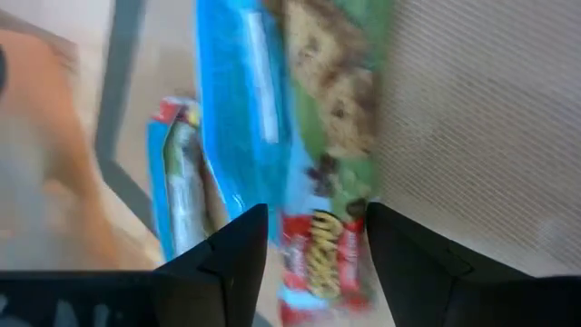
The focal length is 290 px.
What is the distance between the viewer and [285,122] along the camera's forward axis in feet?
0.349

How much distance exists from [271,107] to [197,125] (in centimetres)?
4.9

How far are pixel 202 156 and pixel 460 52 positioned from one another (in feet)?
0.387

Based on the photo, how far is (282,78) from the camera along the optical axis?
105 millimetres

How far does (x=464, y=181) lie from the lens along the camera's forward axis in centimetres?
10.5

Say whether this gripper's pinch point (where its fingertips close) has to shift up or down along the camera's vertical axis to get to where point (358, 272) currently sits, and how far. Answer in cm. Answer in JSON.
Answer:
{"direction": "down", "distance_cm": 2.1}

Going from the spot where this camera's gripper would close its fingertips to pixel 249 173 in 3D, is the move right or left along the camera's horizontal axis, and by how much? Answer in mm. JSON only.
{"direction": "left", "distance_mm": 27}

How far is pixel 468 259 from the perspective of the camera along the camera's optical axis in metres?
0.064

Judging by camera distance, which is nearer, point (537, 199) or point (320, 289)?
point (537, 199)

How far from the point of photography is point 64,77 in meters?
0.210

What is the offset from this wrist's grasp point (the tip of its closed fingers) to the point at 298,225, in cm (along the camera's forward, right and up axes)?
(0.2, -0.8, -0.3)

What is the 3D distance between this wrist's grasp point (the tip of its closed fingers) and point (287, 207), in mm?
13

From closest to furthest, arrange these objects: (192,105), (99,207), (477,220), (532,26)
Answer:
(532,26), (477,220), (192,105), (99,207)

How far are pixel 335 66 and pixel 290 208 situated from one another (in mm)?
53

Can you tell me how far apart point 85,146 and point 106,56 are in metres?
0.080

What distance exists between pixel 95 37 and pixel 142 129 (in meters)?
0.064

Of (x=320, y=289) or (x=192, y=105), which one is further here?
(x=192, y=105)

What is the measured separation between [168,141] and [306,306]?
0.099 m

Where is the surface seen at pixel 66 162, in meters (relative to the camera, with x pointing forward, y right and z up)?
(0.217, -0.169, 0.003)

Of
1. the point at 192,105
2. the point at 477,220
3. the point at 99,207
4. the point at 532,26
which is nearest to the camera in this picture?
the point at 532,26

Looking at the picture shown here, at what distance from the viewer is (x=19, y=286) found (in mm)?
35

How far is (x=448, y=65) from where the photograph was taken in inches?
3.86

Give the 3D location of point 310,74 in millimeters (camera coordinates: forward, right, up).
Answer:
(97, 6, 30)

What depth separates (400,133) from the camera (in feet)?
0.366

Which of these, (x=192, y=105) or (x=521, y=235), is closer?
(x=521, y=235)

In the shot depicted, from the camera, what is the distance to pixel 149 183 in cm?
19.2

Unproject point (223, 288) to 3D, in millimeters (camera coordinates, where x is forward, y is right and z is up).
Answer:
(59, -14, -25)
